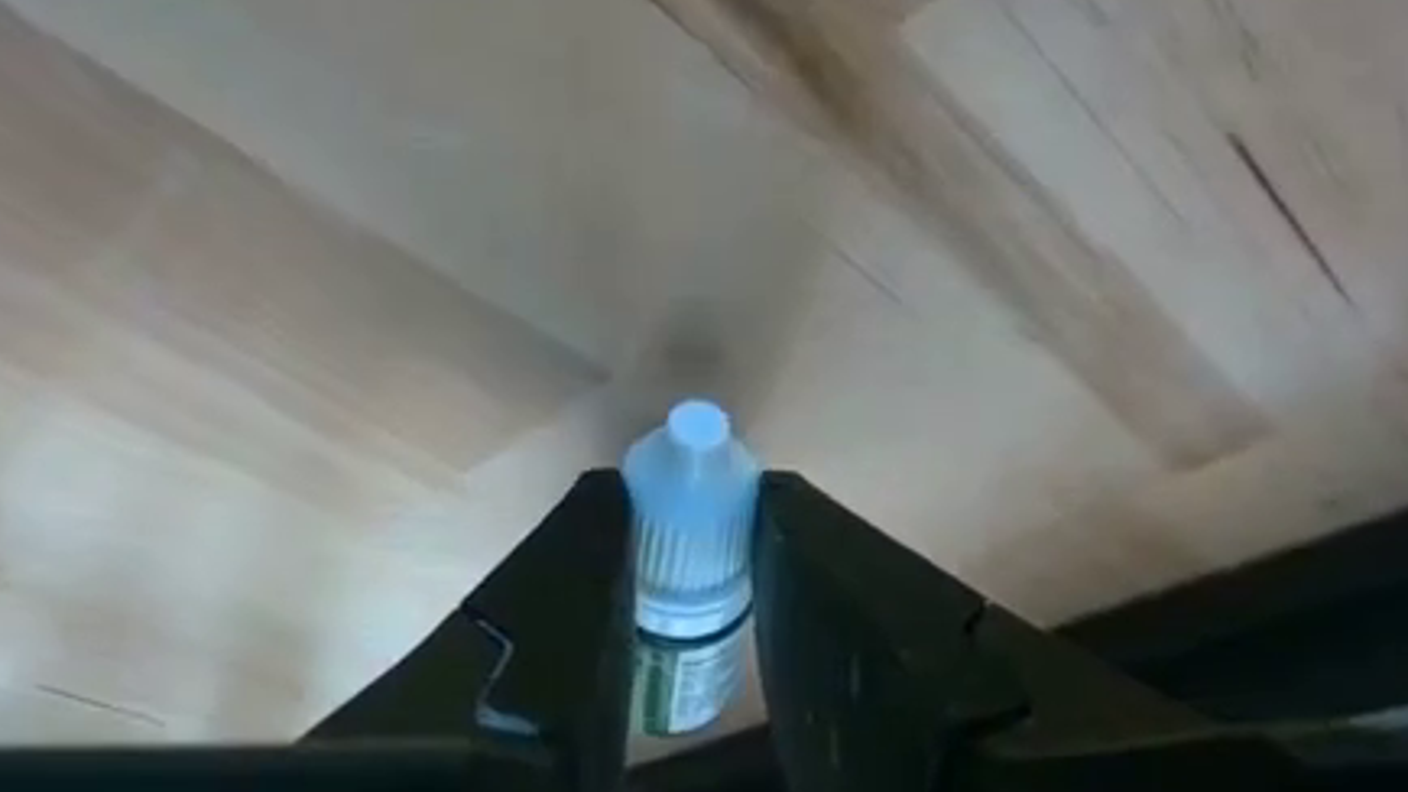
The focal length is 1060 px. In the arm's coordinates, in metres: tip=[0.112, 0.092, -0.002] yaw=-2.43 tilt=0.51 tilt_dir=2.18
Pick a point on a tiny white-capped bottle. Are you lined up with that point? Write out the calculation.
Tiny white-capped bottle: pixel (692, 469)
Where the gripper would land: (713, 531)
Offset right in the image ≈ -0.003 m
Offset up in the image ≈ 0.009 m
Image right, in the arm's axes = (cos(yaw), sin(yaw)) = (cos(-2.43), sin(-2.43)) = (-0.757, -0.653)
Image up, in the arm's axes = (-sin(yaw), cos(yaw)) = (0.653, -0.757)
Move = offset right × image right + offset up × image up = -0.003 × (-0.757, -0.653) + 0.009 × (0.653, -0.757) = (0.008, -0.005) m
Goal = tip + move = (0.112, 0.092) + (0.008, -0.005) = (0.120, 0.087) m
Length of the move = √(0.008² + (-0.005)²) = 0.009 m
Lined up (within 0.02 m)? 0.009 < 0.02, so yes
